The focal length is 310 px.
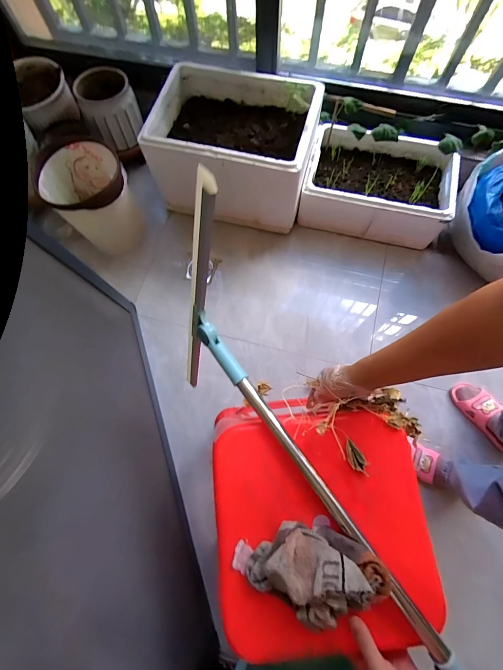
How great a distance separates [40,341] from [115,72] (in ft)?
2.951

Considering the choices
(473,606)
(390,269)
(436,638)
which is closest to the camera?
(436,638)

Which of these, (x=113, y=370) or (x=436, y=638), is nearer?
(x=436, y=638)

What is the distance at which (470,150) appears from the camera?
104.1 cm

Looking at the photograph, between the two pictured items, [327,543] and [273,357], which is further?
[273,357]

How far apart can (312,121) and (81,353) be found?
92.3cm

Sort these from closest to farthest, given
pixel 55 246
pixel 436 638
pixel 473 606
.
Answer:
pixel 436 638 → pixel 55 246 → pixel 473 606

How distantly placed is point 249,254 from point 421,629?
0.995 m

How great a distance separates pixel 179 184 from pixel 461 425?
1123 mm

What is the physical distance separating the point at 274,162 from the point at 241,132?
23.7 centimetres

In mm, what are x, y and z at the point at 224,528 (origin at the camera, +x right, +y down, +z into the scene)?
(-38, 276, 441)

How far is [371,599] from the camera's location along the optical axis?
1.188 feet

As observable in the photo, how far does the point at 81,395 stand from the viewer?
0.848m

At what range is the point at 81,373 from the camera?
2.821 feet

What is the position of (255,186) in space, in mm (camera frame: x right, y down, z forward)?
(11, -442, 924)

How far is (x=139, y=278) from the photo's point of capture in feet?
3.639

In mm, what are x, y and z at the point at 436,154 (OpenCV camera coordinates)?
(621, -607, 1040)

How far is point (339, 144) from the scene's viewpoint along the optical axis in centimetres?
107.6

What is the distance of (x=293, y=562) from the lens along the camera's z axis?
0.377 m

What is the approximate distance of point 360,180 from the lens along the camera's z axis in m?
1.039

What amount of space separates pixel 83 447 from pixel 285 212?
2.994 ft

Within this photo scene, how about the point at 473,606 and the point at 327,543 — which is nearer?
the point at 327,543

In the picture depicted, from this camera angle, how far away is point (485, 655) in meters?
0.747
